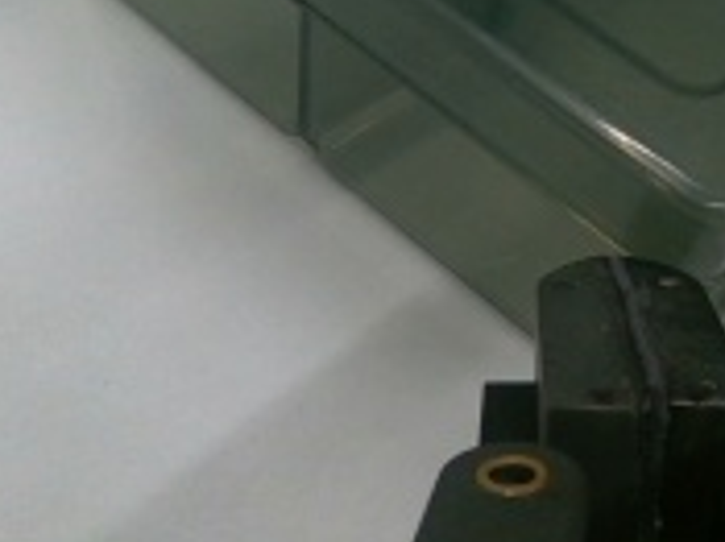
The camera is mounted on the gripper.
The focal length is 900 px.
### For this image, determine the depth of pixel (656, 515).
7.1 centimetres.

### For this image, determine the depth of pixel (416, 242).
14.0 centimetres.

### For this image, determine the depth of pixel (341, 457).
12.0 centimetres.

